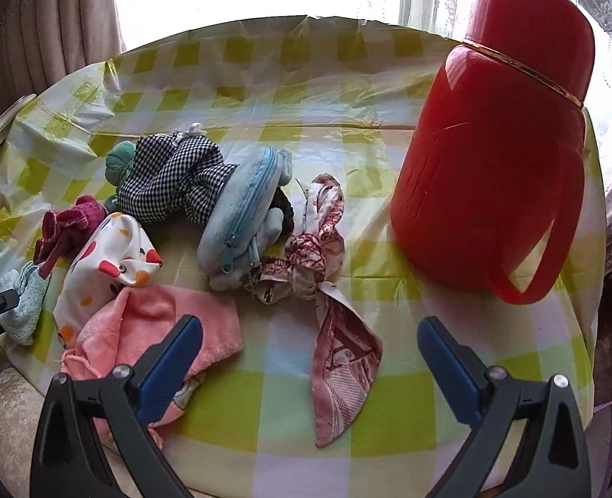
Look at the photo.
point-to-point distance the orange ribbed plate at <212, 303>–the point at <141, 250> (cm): not in frame
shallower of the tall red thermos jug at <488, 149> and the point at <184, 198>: tall red thermos jug at <488, 149>
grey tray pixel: grey tray not found
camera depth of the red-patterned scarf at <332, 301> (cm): 16
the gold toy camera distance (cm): gold toy not found
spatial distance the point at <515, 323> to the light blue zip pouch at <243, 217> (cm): 23
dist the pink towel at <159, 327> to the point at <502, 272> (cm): 24
